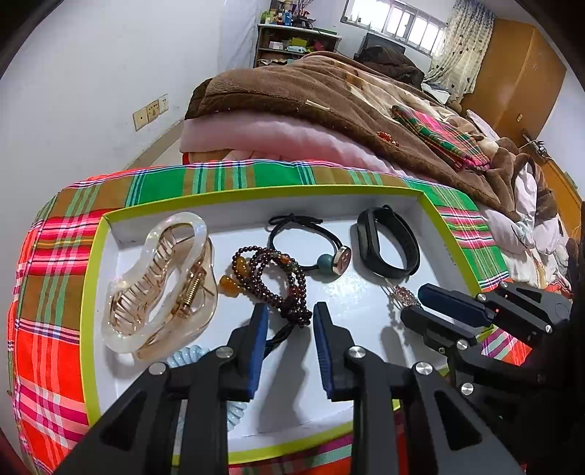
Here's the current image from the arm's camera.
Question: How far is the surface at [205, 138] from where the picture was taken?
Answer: 32.9 cm

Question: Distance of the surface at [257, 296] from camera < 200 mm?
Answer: Yes

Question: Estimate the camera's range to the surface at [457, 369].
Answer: 7.8 cm

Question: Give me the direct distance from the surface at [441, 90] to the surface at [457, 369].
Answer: 265.5 cm

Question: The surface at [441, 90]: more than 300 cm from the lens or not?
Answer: No

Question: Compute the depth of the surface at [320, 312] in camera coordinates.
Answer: 10.9 cm

